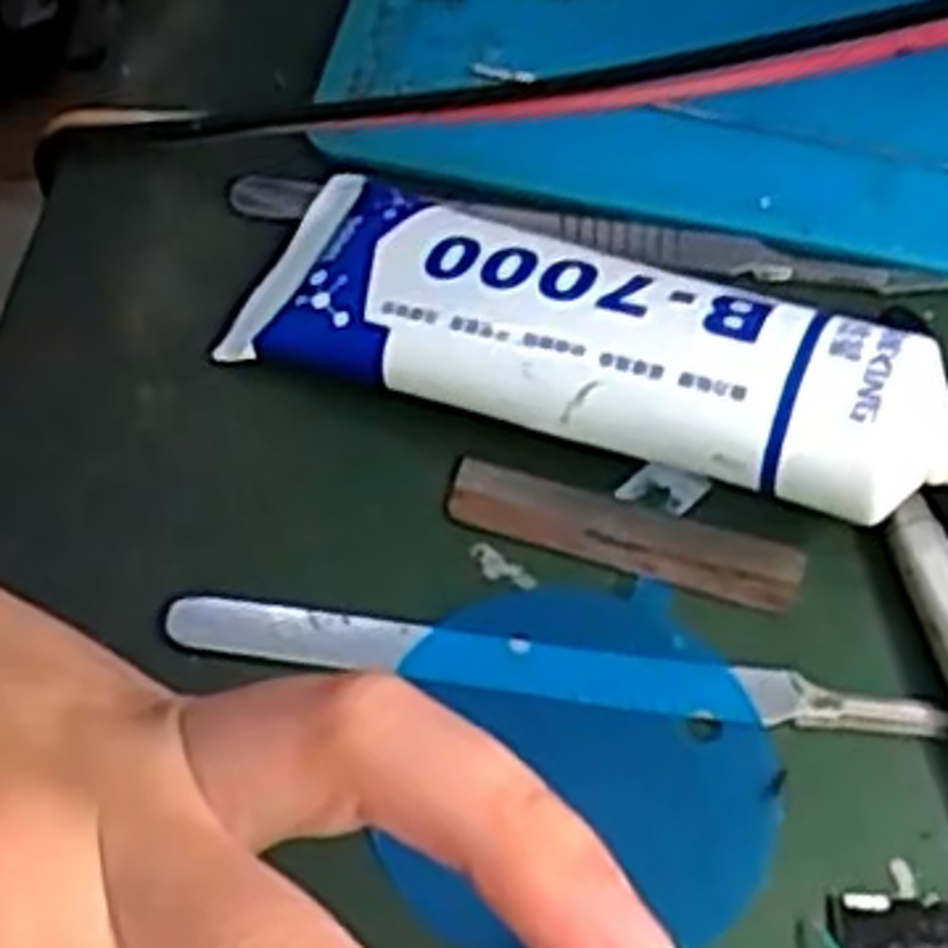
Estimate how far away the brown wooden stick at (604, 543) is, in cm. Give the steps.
Endpoints: (449, 486), (799, 586)
True size ≈ 5.9 cm
Size in the image = √((799 − 449)² + (586 − 486)²) = 364 px
Focal length ≈ 1540 px
Distance = focal length × true size / size in the image = 1540 × 5.9 / 364 = 25.0 cm
